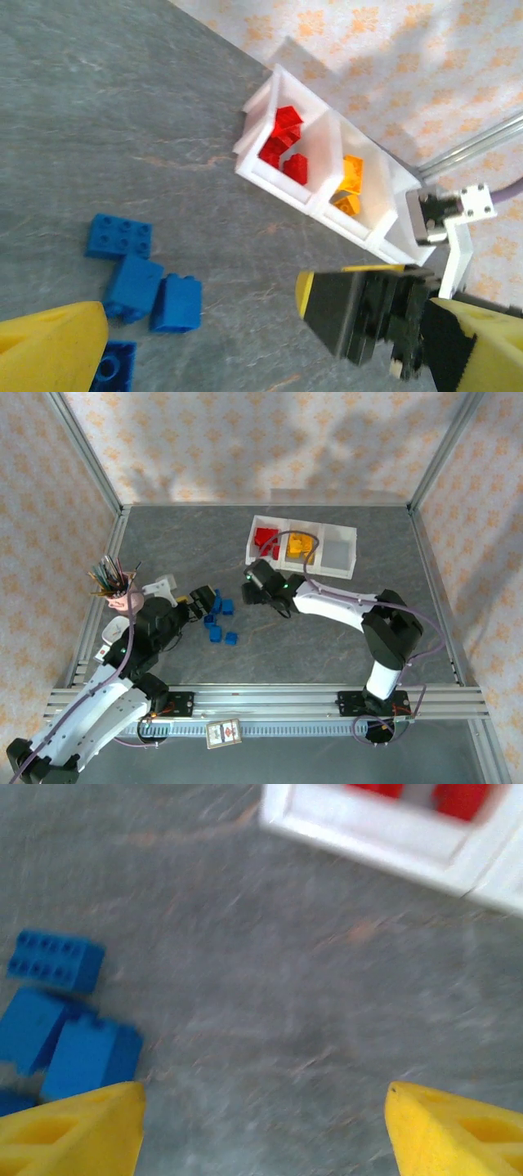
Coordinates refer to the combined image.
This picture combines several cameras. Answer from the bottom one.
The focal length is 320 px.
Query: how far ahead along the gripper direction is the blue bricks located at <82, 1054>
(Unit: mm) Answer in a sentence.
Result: The fingertips would come level with the blue bricks located at <82, 1054> after a forward move of 64 mm.
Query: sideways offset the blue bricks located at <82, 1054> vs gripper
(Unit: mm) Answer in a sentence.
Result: In the left-right direction, the blue bricks located at <82, 1054> are displaced from the claw by 97 mm to the left.
